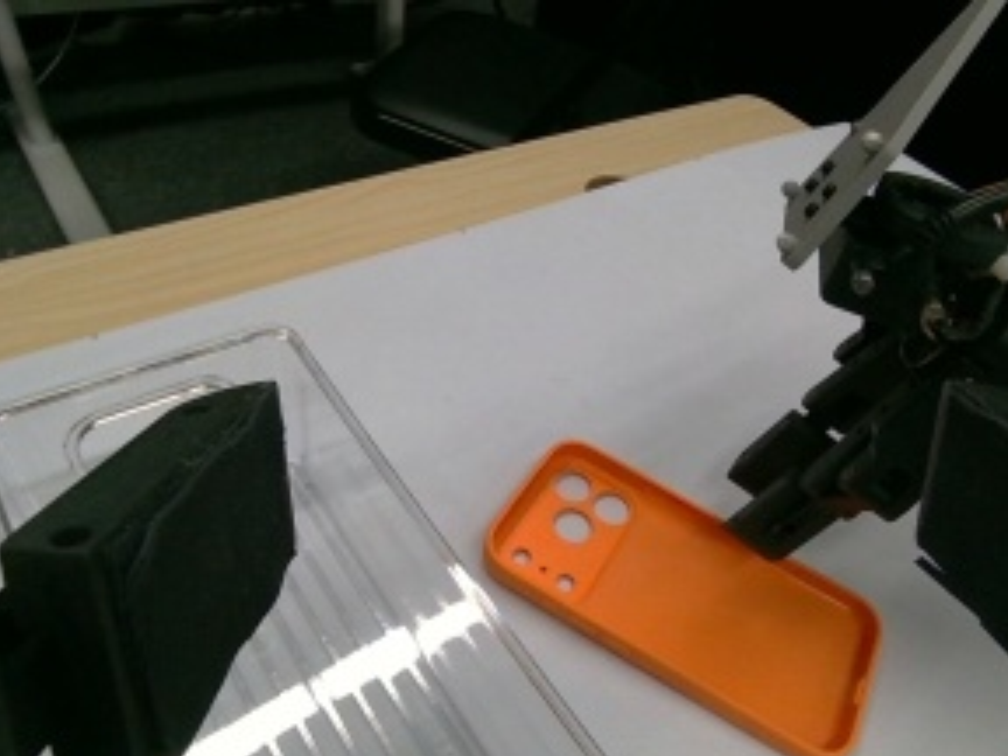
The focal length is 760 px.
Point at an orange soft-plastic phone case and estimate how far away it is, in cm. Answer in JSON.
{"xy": [733, 621], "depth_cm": 30.1}
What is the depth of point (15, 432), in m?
0.227
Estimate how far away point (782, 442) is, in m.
0.298
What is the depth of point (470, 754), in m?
0.250
